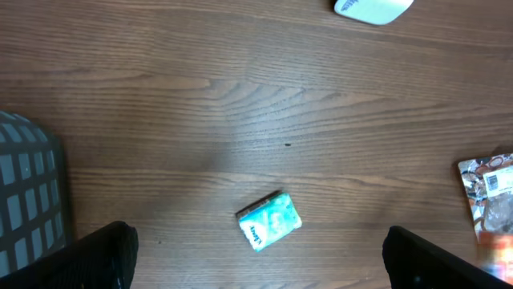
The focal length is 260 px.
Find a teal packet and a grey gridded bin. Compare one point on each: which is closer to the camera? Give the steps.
Teal packet: pixel (269, 219), depth: about 34.1 cm
Grey gridded bin: pixel (34, 204), depth: about 23.3 cm
Comparison: 23.3 < 34.1
Answer: grey gridded bin
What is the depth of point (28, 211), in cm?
22.3
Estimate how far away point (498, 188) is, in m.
0.399
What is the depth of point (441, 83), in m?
0.409
